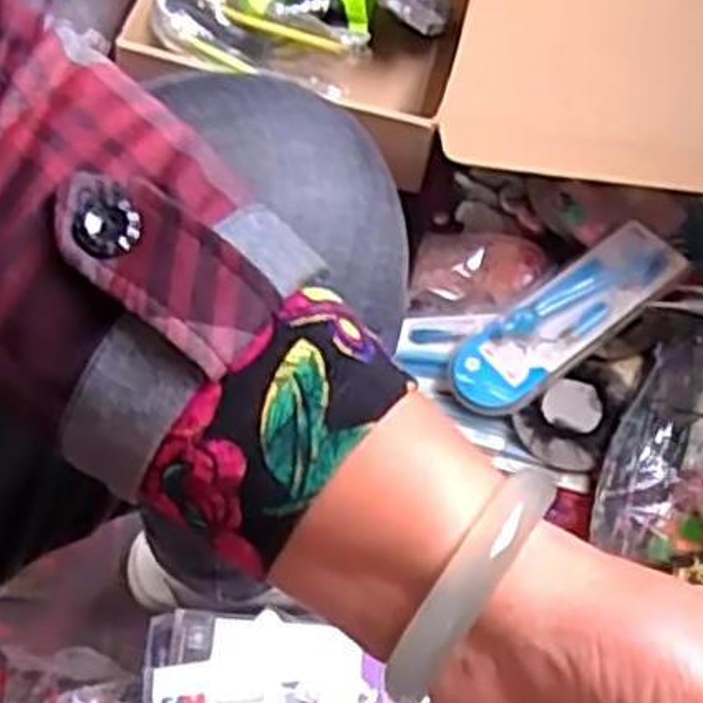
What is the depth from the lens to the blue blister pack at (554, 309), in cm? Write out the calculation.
Opposite edges: (458, 403), (661, 239)
True size across the view ≈ 20.4 cm
Size in the image = √((661 - 458)² + (403 - 239)²) = 261 px
Focal length ≈ 1040 px
Depth = focal length · true size / size in the image = 1040 · 20.4 / 261 = 81.3 cm
